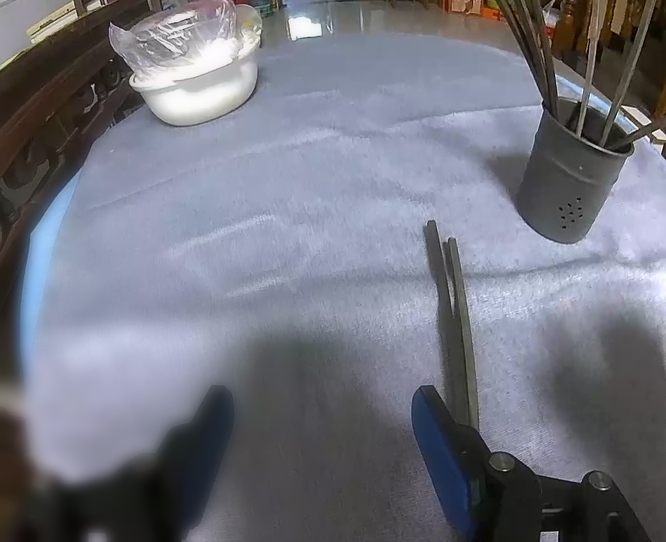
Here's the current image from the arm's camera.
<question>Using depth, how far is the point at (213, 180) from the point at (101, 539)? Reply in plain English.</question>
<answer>Estimated: 31cm.</answer>
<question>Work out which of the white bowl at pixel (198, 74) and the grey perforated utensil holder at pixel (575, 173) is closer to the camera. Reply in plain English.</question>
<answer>The closer one is the grey perforated utensil holder.</answer>
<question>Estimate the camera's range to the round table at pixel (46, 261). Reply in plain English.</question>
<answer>The round table at pixel (46, 261) sits about 28cm away.</answer>
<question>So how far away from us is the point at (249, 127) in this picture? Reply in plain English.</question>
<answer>Somewhere near 38cm.</answer>
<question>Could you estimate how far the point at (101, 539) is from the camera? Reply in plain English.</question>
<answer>Maybe 13cm.</answer>
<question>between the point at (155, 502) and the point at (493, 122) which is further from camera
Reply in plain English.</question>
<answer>Farther: the point at (493, 122)</answer>
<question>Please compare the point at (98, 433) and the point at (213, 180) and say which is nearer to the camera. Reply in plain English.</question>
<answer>The point at (98, 433) is closest.</answer>
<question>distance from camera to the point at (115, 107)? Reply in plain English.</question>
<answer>Roughly 51cm from the viewpoint.</answer>
